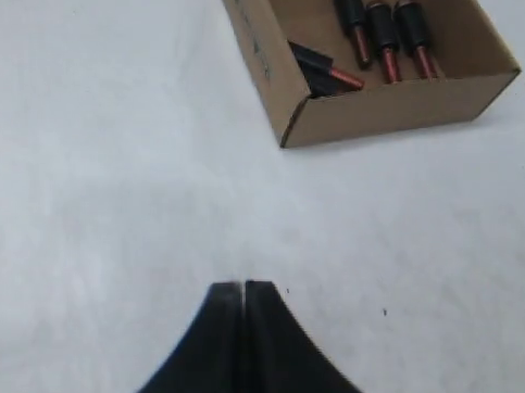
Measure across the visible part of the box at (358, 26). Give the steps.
Physical size: about 16.0 cm
Endpoints: (240, 45), (480, 8)
Size in pixels = sqrt((480 - 240)^2 + (45 - 8)^2) = 243 px
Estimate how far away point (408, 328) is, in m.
0.289
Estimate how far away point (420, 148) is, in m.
0.361
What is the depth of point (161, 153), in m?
0.313
